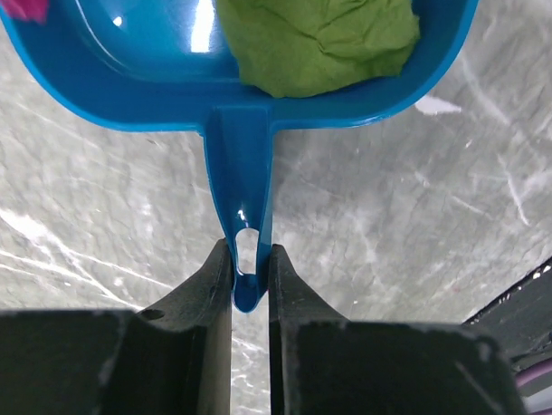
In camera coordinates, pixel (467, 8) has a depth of 84 mm.
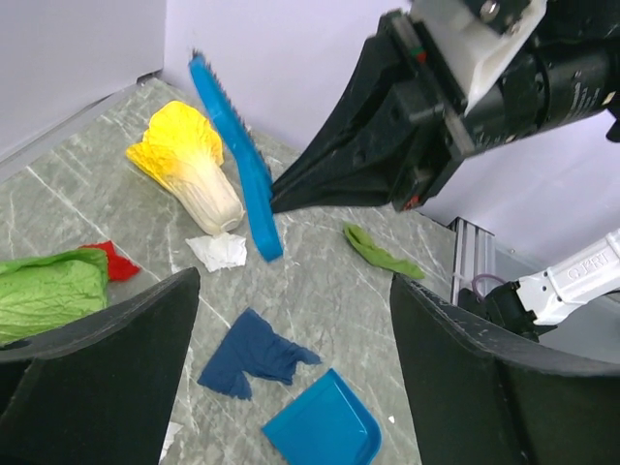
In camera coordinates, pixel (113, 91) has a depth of 708 mm.
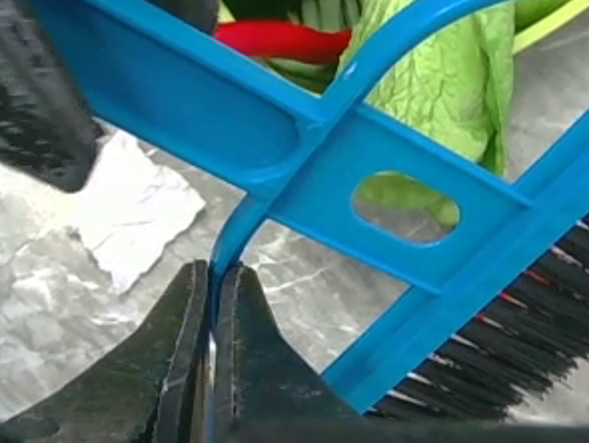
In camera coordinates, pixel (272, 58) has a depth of 407 mm.
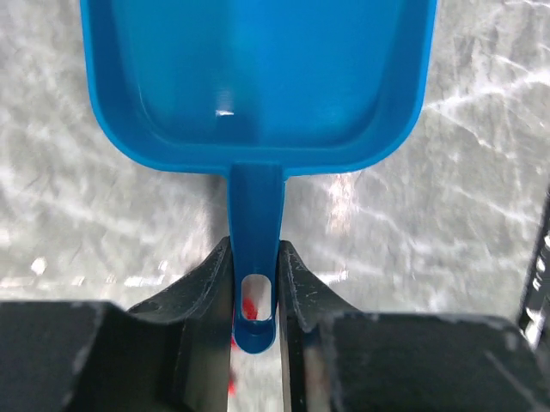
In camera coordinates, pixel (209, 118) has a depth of 141 mm.
